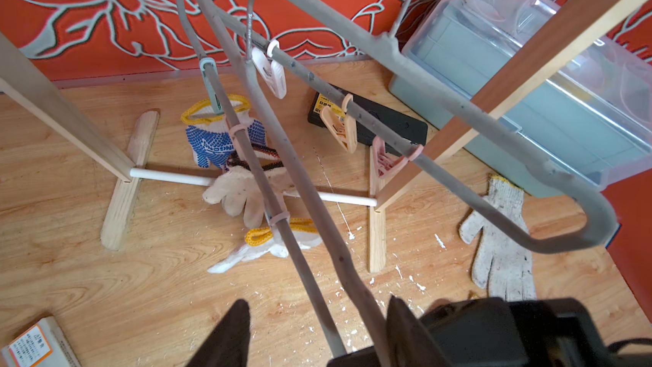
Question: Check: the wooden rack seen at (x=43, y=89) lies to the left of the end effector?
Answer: yep

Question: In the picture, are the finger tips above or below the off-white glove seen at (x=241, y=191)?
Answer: below

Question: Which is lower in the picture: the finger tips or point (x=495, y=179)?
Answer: the finger tips

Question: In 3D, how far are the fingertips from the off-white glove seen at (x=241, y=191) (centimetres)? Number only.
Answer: 36.7

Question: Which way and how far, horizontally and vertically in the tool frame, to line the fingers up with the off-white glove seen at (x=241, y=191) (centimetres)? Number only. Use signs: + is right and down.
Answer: (-12.6, 14.8)

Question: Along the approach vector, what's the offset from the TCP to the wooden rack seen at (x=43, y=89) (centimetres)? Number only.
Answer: 17.2

